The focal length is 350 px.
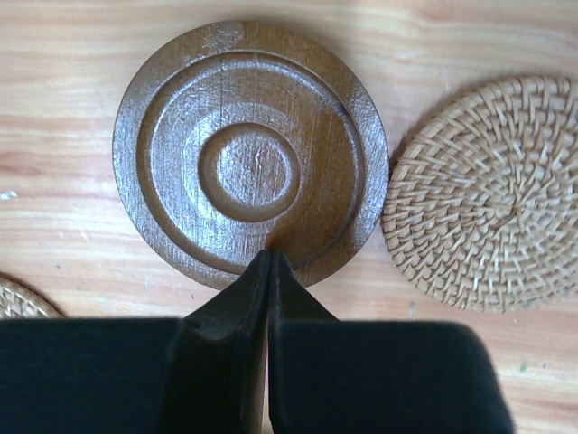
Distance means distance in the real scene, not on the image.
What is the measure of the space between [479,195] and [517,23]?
60 mm

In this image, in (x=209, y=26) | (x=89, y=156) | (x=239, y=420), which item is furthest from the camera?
(x=89, y=156)

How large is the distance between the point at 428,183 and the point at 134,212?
12.1 cm

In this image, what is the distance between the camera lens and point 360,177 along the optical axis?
134mm

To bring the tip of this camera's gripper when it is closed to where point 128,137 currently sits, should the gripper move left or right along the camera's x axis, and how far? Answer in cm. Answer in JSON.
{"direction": "left", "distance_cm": 5.4}

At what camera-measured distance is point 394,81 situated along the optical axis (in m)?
0.129

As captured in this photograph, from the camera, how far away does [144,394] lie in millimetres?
29

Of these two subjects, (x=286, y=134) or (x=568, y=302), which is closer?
(x=286, y=134)

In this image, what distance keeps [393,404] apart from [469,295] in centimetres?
14.7

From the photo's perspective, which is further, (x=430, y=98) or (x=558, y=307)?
(x=558, y=307)

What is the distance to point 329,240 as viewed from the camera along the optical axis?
5.67 inches

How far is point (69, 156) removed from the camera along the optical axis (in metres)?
0.153

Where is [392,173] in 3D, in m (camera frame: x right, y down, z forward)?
(0.043, -0.017, 0.141)

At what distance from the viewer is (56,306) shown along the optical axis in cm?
18.6

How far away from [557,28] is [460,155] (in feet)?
0.164

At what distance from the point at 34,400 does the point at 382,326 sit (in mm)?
31

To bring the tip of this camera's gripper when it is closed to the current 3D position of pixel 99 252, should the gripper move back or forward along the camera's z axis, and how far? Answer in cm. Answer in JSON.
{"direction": "forward", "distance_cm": 2.1}

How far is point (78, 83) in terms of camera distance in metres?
0.141

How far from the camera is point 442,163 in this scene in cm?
13.8

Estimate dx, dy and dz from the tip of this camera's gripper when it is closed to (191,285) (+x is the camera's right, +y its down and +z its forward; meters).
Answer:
(-0.040, 0.015, 0.023)

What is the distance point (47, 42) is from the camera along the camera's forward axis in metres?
0.136

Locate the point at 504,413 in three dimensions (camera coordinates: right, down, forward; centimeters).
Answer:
(1.8, 1.7, 2.9)

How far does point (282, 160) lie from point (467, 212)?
0.077m

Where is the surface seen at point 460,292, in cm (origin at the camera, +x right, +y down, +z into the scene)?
(7.7, 3.5, 15.5)

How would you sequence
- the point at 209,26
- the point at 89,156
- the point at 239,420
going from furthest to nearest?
the point at 89,156
the point at 209,26
the point at 239,420

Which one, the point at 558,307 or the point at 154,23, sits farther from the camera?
the point at 558,307

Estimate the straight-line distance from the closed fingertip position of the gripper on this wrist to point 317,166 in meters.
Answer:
0.044
